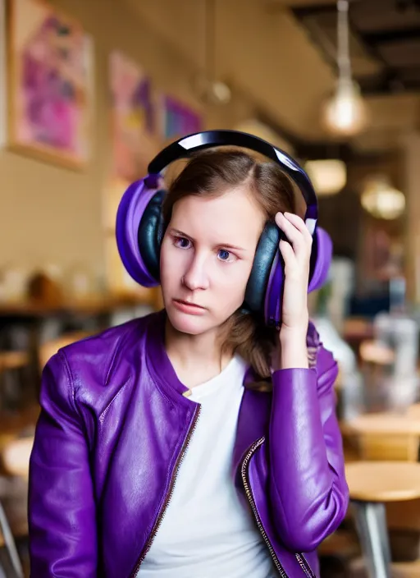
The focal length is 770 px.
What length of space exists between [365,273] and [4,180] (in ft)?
36.5

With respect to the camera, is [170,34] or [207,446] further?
[170,34]

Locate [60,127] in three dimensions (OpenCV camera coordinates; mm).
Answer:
(-1196, -1288, 6117)

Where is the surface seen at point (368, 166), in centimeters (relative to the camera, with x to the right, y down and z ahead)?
(319, -246, 1538)

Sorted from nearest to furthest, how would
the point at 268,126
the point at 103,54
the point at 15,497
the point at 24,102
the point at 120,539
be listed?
the point at 120,539 → the point at 15,497 → the point at 24,102 → the point at 103,54 → the point at 268,126

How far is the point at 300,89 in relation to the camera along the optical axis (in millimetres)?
12367

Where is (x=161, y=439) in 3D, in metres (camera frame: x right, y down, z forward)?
(-0.07, 0.22, 1.13)

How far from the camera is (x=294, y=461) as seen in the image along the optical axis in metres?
1.09

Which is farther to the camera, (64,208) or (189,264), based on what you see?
(64,208)

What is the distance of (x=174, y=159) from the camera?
1.19m

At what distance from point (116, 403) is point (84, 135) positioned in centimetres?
564

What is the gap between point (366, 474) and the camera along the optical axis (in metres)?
1.71

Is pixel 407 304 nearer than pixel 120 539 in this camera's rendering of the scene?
No

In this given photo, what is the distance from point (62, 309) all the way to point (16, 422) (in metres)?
1.00

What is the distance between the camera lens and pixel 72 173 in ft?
21.4

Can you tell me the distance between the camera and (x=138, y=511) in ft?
3.61

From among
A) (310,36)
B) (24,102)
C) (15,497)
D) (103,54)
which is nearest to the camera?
(15,497)

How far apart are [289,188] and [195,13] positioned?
8082mm

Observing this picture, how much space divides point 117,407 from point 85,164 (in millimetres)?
5705

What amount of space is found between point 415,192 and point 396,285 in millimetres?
7444

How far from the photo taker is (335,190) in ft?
47.5

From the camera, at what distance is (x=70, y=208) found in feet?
21.4

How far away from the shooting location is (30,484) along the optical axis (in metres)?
1.14
